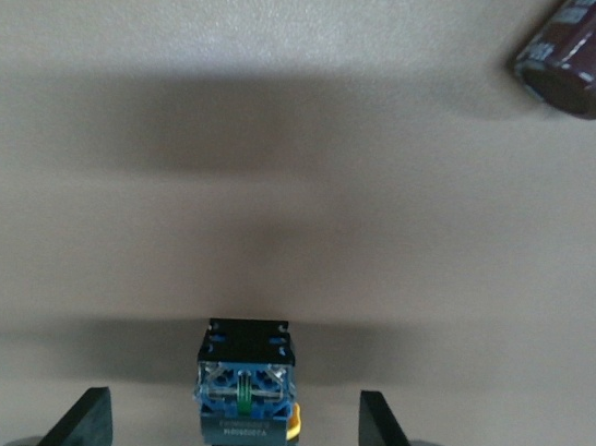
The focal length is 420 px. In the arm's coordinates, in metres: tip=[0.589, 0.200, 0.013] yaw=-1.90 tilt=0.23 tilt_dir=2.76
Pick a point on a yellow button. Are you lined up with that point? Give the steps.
Yellow button: pixel (245, 413)
Spot straight below the gripper: (239, 399)
Offset right in the picture ≈ 0.003 m
Offset up in the picture ≈ 0.002 m
Picture right, in the arm's axes = (cos(yaw), sin(yaw)) = (cos(-1.90), sin(-1.90)) = (-0.323, -0.946)
Picture up, in the arm's axes = (-sin(yaw), cos(yaw)) = (0.946, -0.323)
Move = offset right * picture right + offset up * picture up = 0.003 * (-0.323, -0.946) + 0.002 * (0.946, -0.323) = (0.001, -0.003) m
New position = tip + move = (0.589, 0.200) + (0.001, -0.003) = (0.590, 0.197) m
Distance to move = sqrt(0.001^2 + (-0.003)^2) = 0.003 m
Lined up (within 0.02 m)? 0.003 < 0.02, so yes
